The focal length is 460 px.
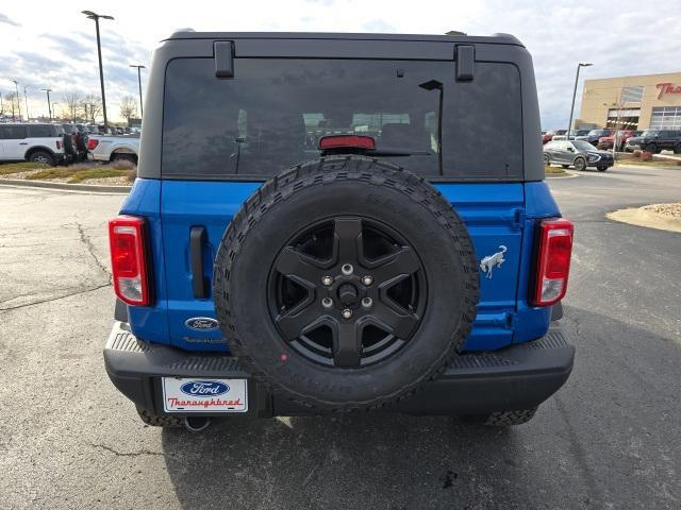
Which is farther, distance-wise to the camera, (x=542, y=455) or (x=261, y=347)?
(x=542, y=455)

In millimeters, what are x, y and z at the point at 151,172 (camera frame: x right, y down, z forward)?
(-847, -370, 2080)

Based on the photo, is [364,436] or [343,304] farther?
[364,436]

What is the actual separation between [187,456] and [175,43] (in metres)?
2.10

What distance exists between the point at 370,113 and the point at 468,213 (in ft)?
2.13

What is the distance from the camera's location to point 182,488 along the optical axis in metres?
2.29

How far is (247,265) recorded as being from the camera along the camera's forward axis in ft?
5.76

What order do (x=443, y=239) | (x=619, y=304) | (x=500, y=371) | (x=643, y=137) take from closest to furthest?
(x=443, y=239) → (x=500, y=371) → (x=619, y=304) → (x=643, y=137)

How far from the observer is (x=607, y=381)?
338cm

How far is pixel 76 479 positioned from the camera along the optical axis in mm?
2338

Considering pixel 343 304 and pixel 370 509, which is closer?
pixel 343 304

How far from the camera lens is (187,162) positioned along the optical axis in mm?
2078

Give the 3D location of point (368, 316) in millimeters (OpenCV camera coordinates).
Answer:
(113, 245, 1860)

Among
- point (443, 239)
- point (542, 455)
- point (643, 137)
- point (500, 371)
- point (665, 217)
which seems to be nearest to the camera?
point (443, 239)

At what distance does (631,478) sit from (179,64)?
3.02 meters

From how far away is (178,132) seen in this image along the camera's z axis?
2.09 meters

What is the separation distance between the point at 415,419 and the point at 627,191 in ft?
50.8

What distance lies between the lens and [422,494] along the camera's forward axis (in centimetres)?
227

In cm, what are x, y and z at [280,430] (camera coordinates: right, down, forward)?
(-36, 105, 276)

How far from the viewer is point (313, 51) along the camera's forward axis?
2.08m

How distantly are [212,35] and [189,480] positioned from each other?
214 centimetres

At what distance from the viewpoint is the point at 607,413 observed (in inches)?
118

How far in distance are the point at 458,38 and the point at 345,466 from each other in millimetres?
2206
